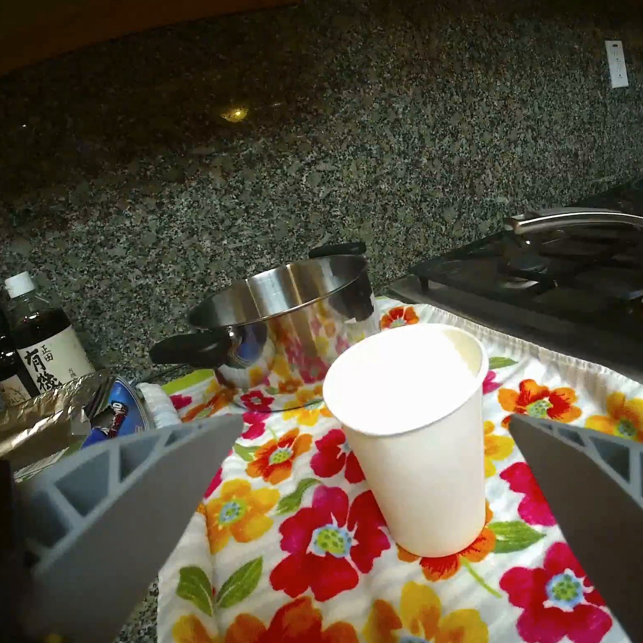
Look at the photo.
teleop here, will the cup near (417, 448) fit between the pads at 0.16 m open? True or false? true
How far does the cup near (417, 448) extend at its longest? Reply in plain English. 0.123 m end to end.
